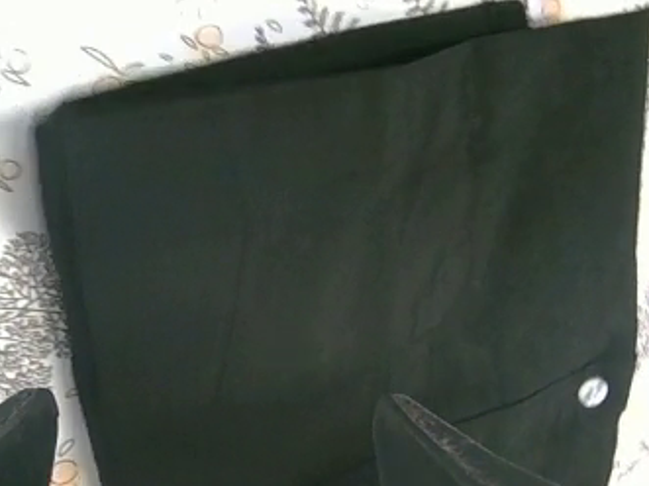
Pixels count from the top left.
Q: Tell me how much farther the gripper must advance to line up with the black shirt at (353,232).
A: Roughly 10.6 centimeters.
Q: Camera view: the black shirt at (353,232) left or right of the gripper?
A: Right.
